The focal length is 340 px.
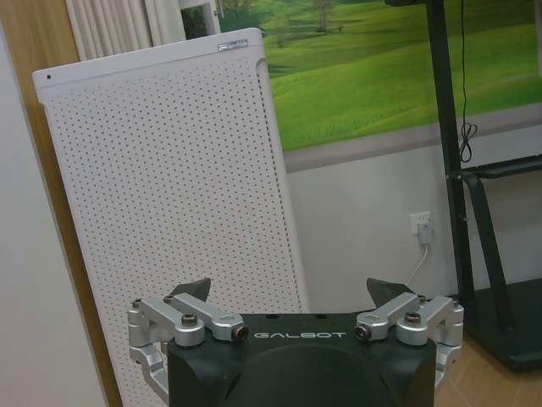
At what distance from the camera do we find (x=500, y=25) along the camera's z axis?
1242 millimetres

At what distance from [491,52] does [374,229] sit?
0.801 m

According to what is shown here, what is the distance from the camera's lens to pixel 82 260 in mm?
920

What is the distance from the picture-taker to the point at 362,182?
4.387 feet

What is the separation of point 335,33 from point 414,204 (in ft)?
2.412

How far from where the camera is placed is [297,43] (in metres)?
1.265

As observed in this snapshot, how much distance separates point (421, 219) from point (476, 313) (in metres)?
0.390

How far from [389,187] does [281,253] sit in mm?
694

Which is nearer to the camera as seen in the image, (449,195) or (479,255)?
(449,195)

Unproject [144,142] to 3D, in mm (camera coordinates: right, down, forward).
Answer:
(-311, -160, 811)

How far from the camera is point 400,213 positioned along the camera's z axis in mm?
1352

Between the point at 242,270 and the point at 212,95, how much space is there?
1.438 feet

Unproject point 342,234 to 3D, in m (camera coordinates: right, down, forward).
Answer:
(0.290, 0.106, 1.370)

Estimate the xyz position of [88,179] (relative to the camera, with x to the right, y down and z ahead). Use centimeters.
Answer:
(-45.6, -7.3, 82.5)

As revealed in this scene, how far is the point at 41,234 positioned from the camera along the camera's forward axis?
0.869 meters

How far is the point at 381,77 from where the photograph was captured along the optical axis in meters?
1.277

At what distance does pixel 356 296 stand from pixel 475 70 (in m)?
1.003

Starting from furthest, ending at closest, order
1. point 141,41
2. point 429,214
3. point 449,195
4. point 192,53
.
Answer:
point 429,214, point 449,195, point 141,41, point 192,53

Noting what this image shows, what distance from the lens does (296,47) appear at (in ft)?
4.156

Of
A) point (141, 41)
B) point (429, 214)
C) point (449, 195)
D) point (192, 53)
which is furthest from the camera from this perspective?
point (429, 214)

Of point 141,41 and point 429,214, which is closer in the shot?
point 141,41

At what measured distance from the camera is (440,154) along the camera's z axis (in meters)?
1.316

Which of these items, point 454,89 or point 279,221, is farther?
point 454,89
